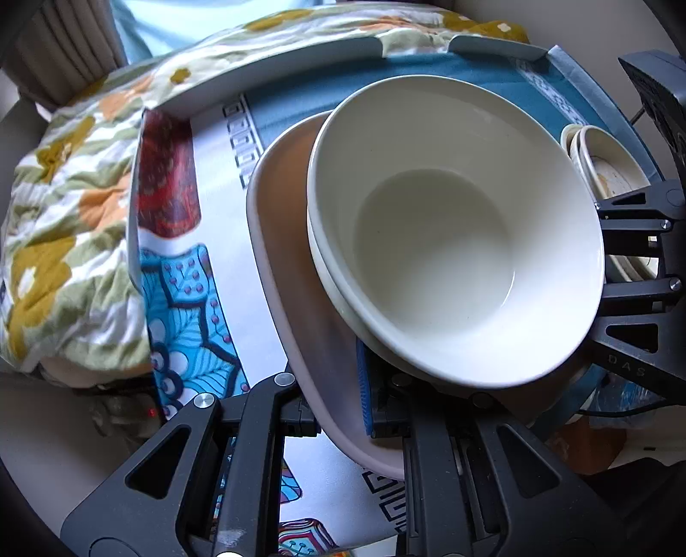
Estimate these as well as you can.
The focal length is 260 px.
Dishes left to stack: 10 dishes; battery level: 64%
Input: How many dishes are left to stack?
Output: 10 dishes
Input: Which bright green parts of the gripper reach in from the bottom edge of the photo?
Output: The gripper parts at the bottom edge are black, not bright green.
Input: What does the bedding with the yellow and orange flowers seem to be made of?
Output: It seems to be made of soft fabric.
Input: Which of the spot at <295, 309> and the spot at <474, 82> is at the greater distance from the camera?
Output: the spot at <474, 82>
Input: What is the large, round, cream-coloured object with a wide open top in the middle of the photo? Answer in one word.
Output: Bowl
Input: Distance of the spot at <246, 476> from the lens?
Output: 4.1 cm
